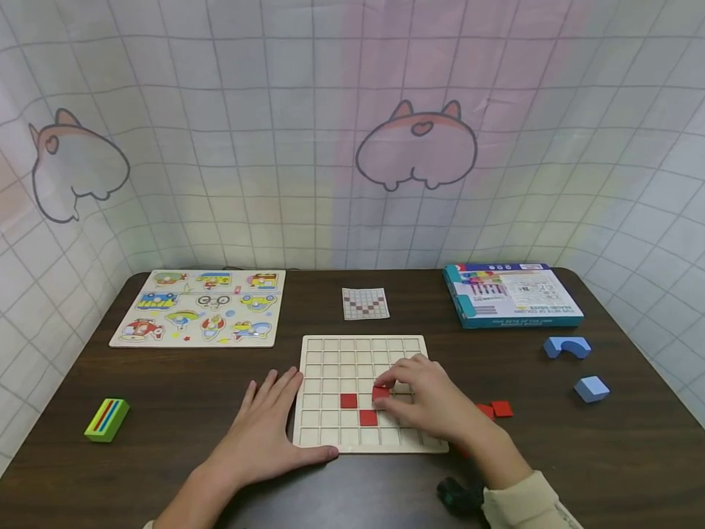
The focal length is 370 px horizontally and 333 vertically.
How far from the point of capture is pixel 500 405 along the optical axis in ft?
1.918

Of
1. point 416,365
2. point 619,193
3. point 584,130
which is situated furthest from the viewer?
point 619,193

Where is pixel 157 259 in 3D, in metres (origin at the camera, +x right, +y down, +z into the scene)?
(-0.445, -0.012, 0.822)

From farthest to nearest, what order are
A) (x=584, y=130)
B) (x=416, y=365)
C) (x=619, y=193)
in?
(x=619, y=193) → (x=584, y=130) → (x=416, y=365)

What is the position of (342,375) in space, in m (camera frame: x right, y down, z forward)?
(-0.017, 0.208, 0.619)

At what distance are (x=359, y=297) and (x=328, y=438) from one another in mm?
319

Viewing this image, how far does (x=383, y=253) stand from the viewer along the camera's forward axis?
0.817 metres

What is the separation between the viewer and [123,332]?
67.6 cm

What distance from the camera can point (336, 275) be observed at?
84.4cm

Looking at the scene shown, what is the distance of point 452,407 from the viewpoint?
475 mm

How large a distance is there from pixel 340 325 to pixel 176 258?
427mm

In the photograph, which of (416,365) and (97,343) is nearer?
(416,365)

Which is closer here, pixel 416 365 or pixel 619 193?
pixel 416 365

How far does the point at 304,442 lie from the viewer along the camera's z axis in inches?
20.57

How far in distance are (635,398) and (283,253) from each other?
2.310 ft

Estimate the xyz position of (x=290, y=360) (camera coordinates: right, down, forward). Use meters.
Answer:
(-0.109, 0.188, 0.639)

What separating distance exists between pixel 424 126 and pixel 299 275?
42.7 cm

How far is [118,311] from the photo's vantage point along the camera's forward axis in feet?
2.354

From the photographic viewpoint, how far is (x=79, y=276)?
2.020 feet

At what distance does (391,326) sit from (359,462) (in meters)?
0.272

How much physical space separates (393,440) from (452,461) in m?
0.087

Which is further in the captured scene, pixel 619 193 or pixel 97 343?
pixel 619 193

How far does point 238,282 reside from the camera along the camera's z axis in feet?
2.614
